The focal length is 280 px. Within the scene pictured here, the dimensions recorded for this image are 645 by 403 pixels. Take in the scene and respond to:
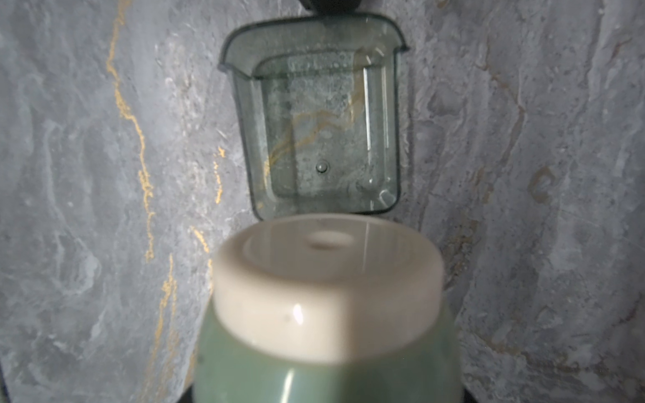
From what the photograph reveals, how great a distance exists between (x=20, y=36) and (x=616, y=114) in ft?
0.771

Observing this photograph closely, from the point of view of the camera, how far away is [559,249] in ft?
0.415

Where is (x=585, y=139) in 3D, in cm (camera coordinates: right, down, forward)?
(11.3, -2.5, 11.7)

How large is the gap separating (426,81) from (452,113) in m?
0.016

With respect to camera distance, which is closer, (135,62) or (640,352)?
(135,62)

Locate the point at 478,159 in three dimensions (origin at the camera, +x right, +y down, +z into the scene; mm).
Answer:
(66, -17, 117)

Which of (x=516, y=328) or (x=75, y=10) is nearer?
(x=75, y=10)

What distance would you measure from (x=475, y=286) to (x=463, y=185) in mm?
45

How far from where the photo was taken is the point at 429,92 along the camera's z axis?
111 mm

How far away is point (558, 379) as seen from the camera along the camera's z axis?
14.0 centimetres

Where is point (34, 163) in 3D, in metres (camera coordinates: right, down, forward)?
(-0.113, -0.014, 0.112)

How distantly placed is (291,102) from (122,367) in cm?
13.5

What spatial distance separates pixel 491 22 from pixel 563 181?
70mm

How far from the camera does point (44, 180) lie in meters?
0.113

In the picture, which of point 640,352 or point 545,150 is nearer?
point 545,150

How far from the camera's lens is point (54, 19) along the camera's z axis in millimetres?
103

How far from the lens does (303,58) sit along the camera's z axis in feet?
0.352

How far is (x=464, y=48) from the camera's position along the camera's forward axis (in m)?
0.108

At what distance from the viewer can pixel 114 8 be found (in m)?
0.102

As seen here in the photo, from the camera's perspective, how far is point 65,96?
108mm

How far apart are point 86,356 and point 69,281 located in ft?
0.113
